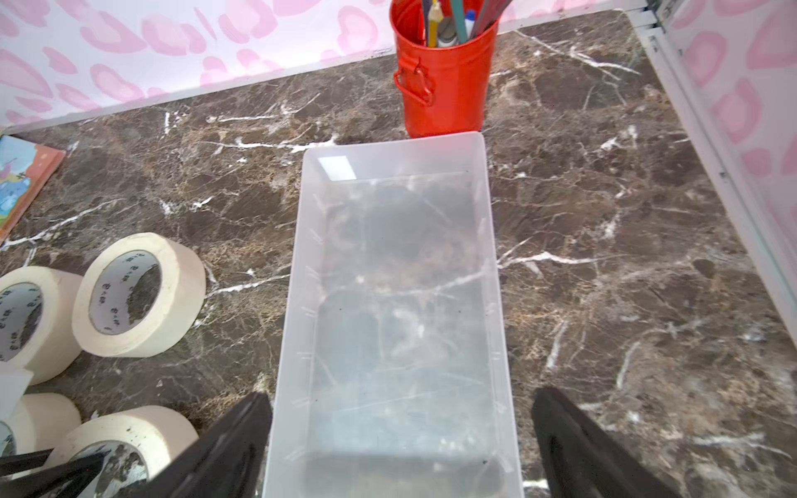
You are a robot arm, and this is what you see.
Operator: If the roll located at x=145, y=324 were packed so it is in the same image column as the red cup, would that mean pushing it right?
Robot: yes
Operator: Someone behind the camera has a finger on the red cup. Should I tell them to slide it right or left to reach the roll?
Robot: left
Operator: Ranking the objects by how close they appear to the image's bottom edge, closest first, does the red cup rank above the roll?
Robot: no
